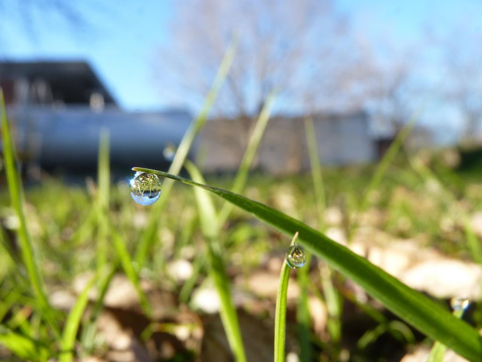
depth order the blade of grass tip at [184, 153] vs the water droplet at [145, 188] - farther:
The blade of grass tip
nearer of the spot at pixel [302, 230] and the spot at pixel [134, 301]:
The spot at pixel [302, 230]
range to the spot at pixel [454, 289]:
0.103 m
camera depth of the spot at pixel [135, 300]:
0.112 m
